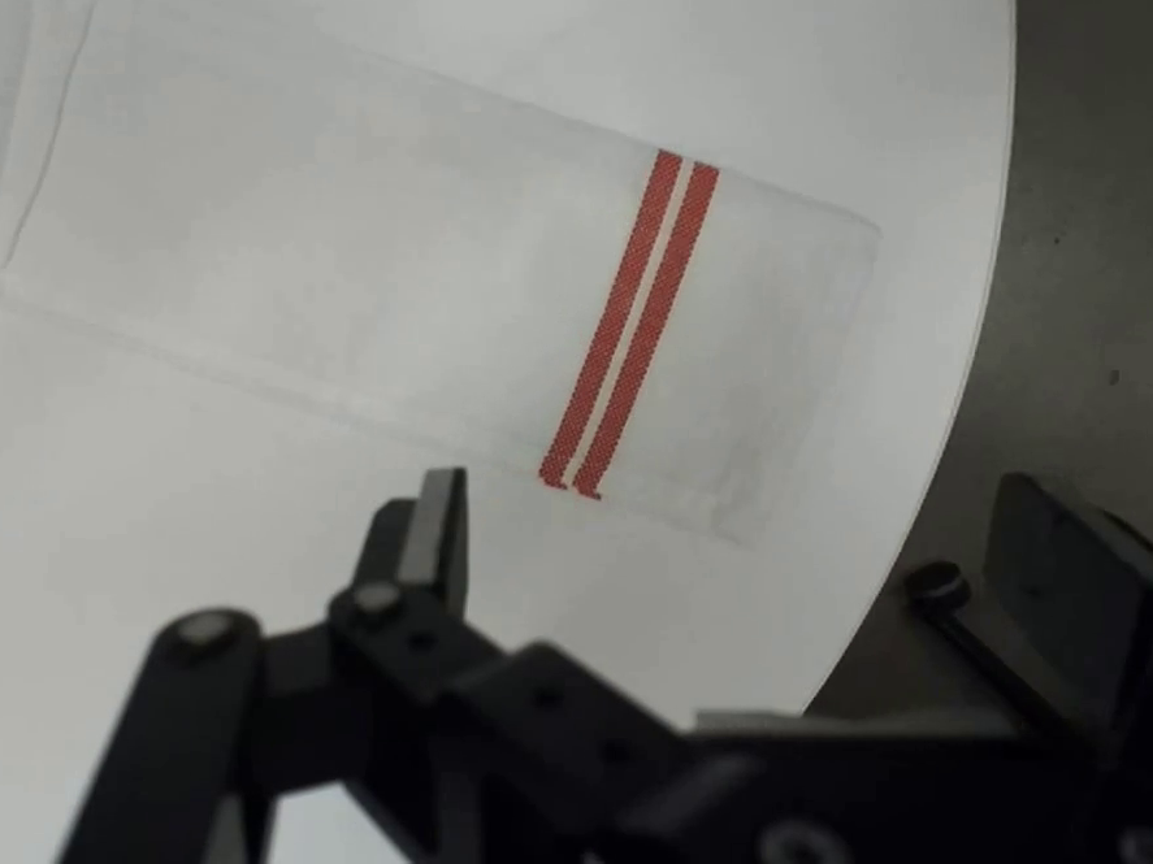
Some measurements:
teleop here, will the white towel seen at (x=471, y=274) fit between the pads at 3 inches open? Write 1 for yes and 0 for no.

0

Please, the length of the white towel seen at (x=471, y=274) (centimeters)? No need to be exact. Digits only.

32

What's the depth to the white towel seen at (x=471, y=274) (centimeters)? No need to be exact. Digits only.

38

